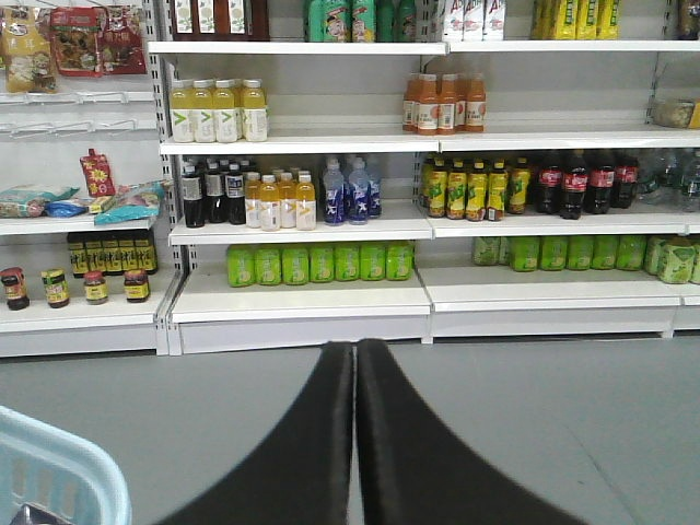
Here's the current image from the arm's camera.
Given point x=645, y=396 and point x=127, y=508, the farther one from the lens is point x=645, y=396.
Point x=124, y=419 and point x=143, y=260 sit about 0.67 m from each other.
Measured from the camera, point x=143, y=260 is 2.07 m away.
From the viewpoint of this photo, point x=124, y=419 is 1.59 m away.
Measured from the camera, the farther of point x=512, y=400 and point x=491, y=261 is point x=491, y=261.
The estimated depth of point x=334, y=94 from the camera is 2.00 m.
